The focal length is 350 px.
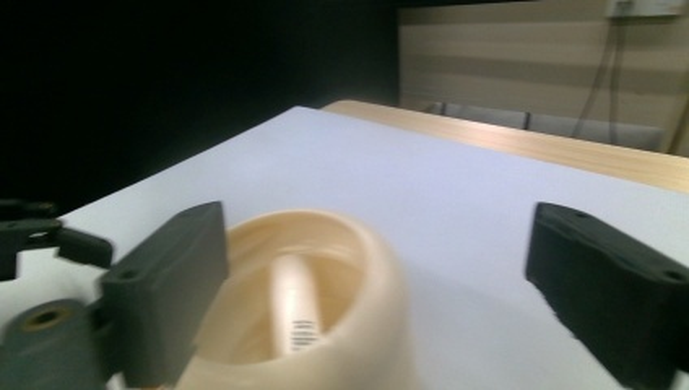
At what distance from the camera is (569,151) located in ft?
1.287

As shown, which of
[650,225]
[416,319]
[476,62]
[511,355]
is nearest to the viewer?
[511,355]

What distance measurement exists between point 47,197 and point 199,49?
397mm

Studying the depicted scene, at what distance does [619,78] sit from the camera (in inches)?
46.85

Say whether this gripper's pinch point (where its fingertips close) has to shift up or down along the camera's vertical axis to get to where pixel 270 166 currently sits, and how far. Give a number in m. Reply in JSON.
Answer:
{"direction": "up", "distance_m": 0.041}

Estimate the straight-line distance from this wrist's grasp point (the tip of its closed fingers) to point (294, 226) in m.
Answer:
0.073

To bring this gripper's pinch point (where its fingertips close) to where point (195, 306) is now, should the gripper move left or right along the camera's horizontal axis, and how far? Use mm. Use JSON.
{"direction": "left", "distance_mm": 41}

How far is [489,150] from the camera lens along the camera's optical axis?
0.379 m

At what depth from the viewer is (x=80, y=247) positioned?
9.79 inches

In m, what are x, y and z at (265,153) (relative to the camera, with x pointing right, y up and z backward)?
(-0.104, 0.054, -0.468)

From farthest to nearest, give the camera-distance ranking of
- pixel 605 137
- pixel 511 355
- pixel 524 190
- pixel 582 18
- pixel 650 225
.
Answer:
pixel 605 137, pixel 582 18, pixel 524 190, pixel 650 225, pixel 511 355

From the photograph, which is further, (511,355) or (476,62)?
(476,62)

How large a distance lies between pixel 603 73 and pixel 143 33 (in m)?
1.407

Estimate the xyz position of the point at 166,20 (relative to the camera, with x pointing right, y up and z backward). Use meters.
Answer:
(-0.342, 0.336, -0.676)

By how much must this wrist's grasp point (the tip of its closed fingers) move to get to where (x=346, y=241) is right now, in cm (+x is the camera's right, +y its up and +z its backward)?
(-0.7, -1.4, -4.4)

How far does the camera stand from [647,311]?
0.199 ft

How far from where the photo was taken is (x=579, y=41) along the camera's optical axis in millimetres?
1231

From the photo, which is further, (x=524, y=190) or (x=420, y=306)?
(x=524, y=190)

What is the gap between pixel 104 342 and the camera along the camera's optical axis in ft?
0.198

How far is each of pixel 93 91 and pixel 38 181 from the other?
0.600 feet

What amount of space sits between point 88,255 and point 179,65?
1.879ft

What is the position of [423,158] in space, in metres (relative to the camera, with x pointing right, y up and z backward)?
(0.087, 0.040, -0.389)

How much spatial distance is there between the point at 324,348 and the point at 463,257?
0.578 ft

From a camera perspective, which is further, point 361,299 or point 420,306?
point 420,306

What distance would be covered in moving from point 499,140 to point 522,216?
0.182 m

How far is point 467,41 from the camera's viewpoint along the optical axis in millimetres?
1490

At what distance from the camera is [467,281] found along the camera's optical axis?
0.241 meters
